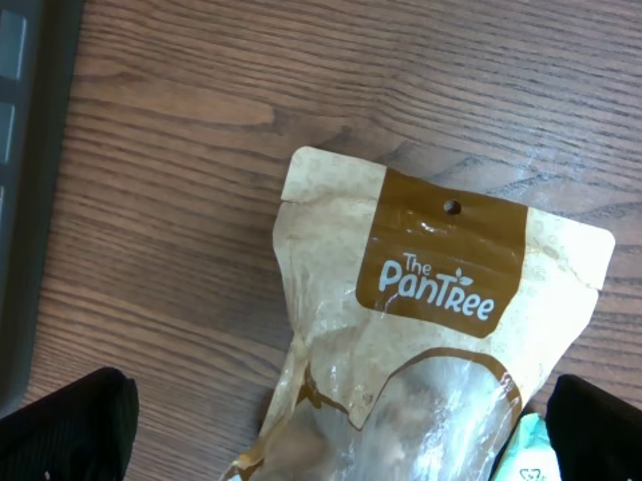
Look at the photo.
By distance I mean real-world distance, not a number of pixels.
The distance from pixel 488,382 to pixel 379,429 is 6 centimeters.
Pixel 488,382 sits 20 centimeters from the camera.
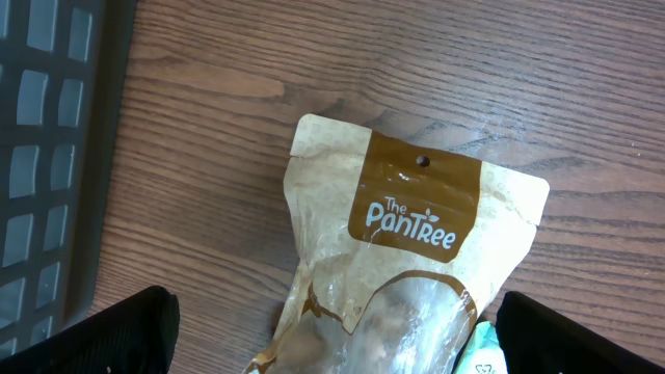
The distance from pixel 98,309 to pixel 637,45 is 40 centimeters.
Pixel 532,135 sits 20 centimeters from the camera.
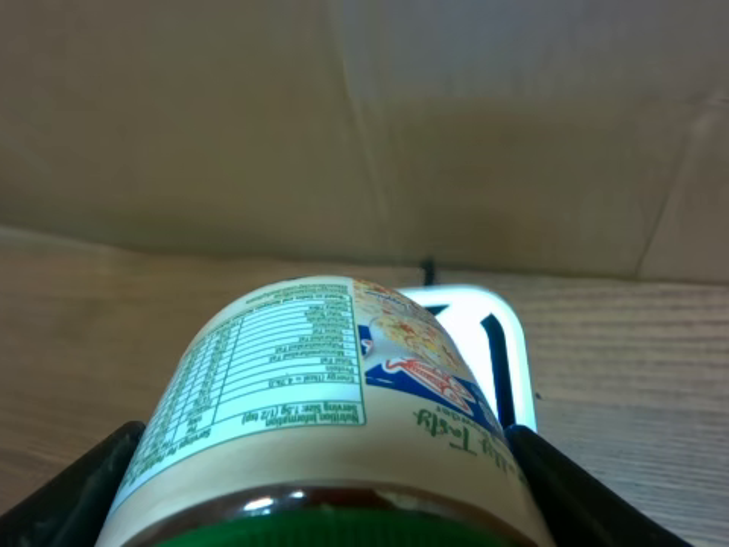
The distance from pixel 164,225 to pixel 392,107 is 23 centimeters.
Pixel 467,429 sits 7 centimeters from the camera.
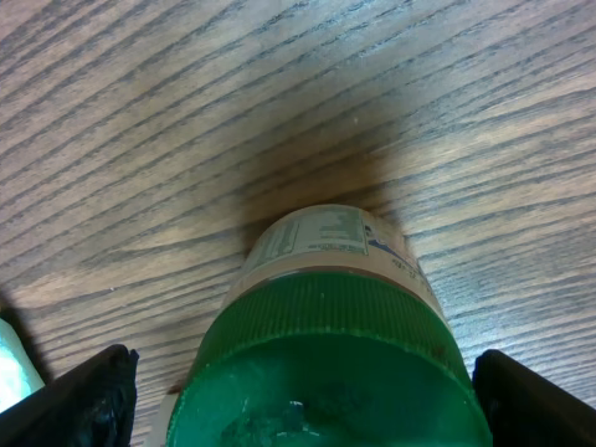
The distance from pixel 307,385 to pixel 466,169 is 10 centimeters.
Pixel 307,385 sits 7 centimeters from the camera.
